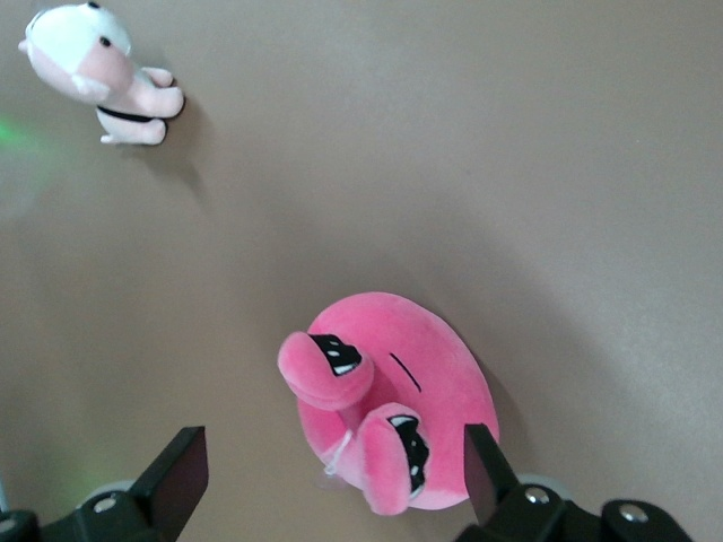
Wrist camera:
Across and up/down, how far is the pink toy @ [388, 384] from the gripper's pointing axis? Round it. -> Move the gripper 3 cm to the right and 3 cm down.
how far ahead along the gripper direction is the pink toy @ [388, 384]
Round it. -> About 12 cm, forward only.
